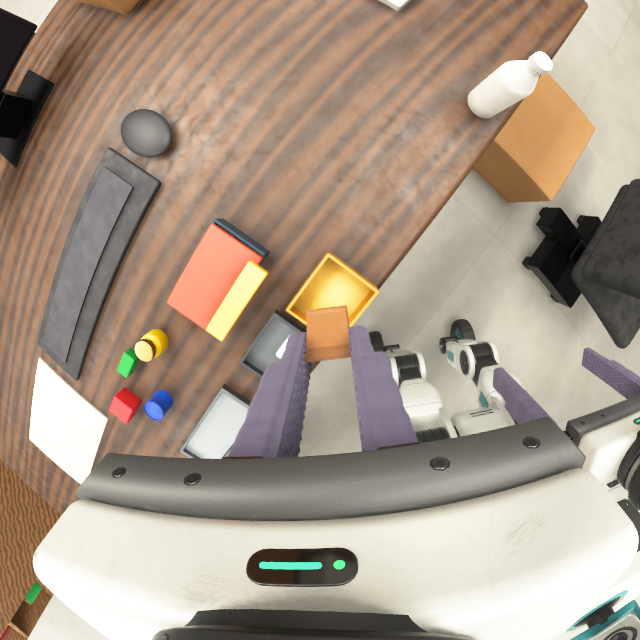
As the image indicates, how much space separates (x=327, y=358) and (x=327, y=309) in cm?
4.8

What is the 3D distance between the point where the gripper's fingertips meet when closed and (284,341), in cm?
47.8

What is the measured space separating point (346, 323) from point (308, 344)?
0.028 metres

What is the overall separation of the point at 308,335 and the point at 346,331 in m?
0.023

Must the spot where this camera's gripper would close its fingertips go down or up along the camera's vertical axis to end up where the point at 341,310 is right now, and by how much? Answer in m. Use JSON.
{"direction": "up", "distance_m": 0.023}

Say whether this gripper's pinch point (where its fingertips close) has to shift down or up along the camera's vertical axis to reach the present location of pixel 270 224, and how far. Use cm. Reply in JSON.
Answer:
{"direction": "up", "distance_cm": 20.3}

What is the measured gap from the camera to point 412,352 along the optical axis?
3.607ft

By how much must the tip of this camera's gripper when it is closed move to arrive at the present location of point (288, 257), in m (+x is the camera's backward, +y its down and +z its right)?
(-0.427, -0.140, -0.068)

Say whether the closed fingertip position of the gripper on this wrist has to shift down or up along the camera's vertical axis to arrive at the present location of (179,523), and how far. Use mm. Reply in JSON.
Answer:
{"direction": "down", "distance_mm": 25}

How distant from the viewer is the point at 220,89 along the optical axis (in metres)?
0.533

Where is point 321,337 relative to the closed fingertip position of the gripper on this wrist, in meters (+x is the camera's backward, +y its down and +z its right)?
(0.010, -0.007, -0.005)

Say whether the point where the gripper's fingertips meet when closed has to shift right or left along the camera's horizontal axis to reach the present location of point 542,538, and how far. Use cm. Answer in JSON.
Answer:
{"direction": "right", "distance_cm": 3.2}

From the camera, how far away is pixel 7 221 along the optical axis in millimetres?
619

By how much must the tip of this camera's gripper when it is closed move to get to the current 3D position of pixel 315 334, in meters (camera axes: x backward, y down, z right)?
(0.007, -0.008, -0.009)

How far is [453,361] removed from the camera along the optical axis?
45.11 inches

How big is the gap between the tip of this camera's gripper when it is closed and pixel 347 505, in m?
0.150

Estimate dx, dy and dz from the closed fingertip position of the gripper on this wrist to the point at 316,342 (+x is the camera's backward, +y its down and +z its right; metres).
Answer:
(0.013, -0.004, -0.008)

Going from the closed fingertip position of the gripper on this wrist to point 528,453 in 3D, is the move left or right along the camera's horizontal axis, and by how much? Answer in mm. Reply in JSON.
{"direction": "right", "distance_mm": 42}

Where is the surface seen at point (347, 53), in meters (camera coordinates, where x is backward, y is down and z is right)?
(-0.502, -0.531, 0.055)

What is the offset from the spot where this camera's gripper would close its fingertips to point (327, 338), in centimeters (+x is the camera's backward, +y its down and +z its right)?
(1.1, -0.6, -0.2)
